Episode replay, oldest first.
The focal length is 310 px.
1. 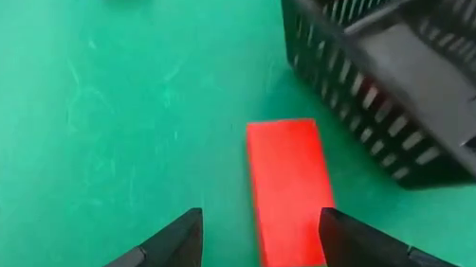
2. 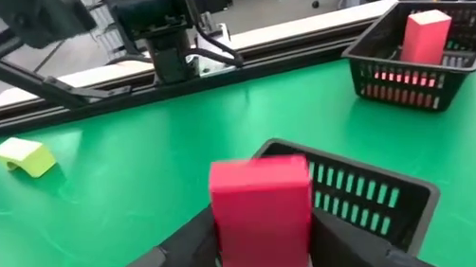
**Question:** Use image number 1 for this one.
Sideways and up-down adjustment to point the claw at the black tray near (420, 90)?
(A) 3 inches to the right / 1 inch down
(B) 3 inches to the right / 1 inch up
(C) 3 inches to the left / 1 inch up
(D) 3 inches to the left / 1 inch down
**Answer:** B

